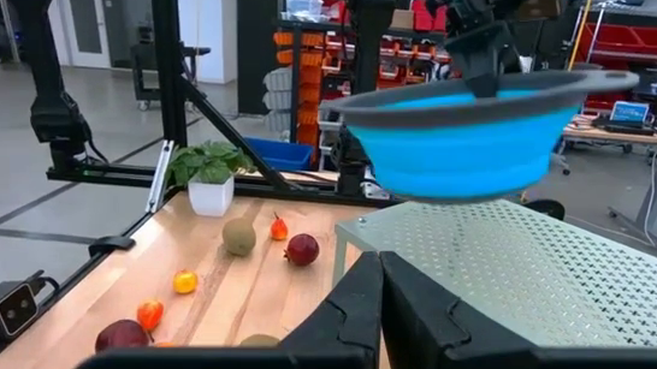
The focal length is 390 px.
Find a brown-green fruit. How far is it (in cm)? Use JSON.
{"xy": [238, 236], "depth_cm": 59.3}
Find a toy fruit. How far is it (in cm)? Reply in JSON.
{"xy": [301, 253], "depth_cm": 57.8}
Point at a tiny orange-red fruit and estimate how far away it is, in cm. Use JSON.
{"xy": [151, 307], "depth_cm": 44.6}
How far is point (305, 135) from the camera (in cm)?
290.6
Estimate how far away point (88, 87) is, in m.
5.204
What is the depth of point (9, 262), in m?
1.908
